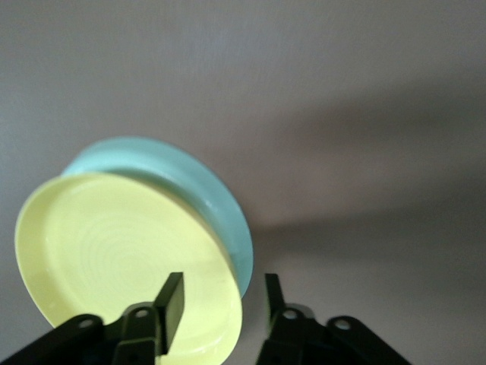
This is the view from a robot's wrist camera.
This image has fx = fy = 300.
| lateral correction for the green plate at column 206, row 191 | Left. |
| fingertip-to-yellow plate at column 115, row 243 distance | 11 cm. |
| remaining fingertip advance to the green plate at column 206, row 191 | 5 cm. |
